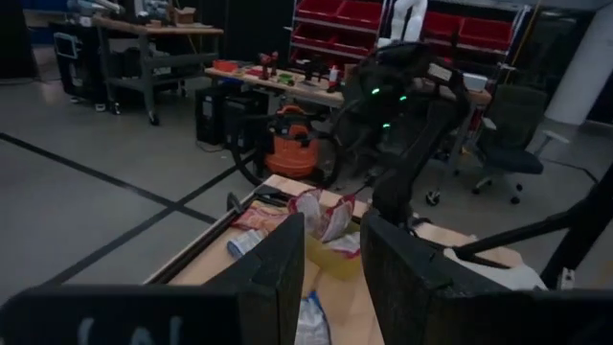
- the orange shop vacuum at (292, 153) depth: 2.63 meters
- estimated 3D distance, the orange shop vacuum at (292, 153) to the cluttered workbench at (278, 81): 0.87 meters
- range to the office chair at (508, 144): 3.07 meters
